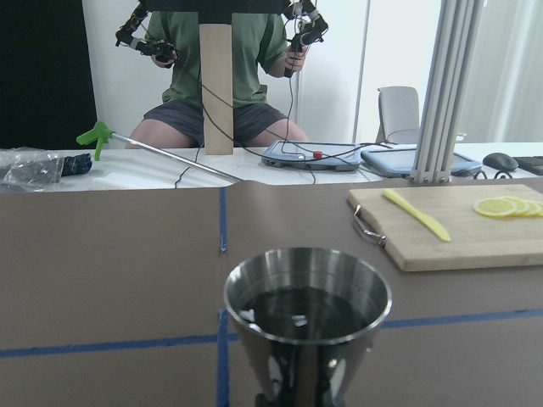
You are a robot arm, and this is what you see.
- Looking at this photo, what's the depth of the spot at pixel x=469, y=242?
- 50.4 cm
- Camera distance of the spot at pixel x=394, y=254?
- 49.1 cm
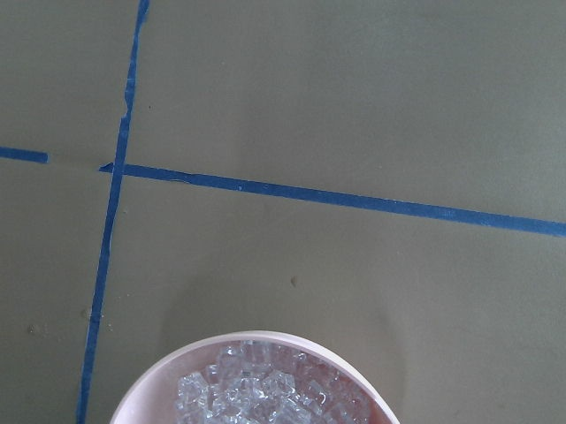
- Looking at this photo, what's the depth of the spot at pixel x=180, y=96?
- 35.7 cm
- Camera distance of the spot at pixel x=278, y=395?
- 29.4 cm
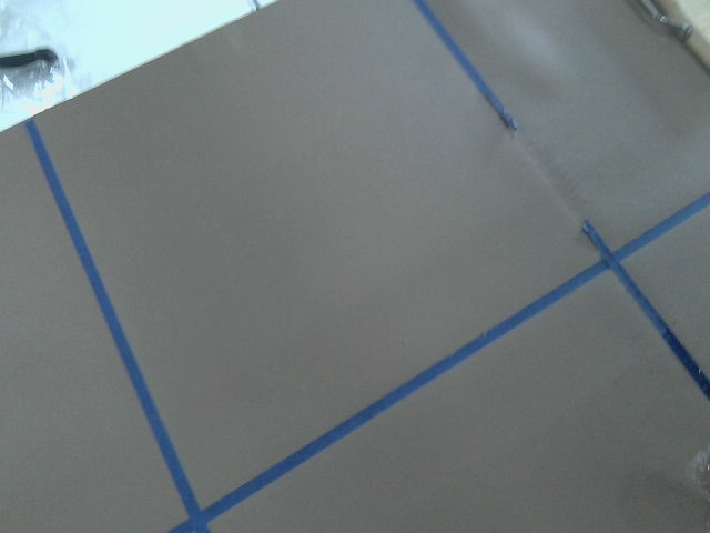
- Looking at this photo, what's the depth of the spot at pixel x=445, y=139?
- 49.6 cm
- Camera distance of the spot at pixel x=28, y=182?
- 48.1 cm
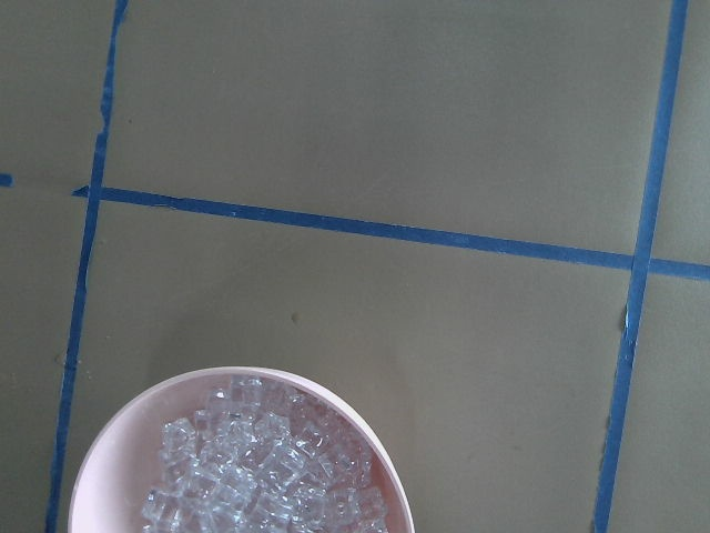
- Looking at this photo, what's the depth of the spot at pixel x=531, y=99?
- 35.9 cm
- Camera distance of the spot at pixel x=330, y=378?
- 37.7 cm
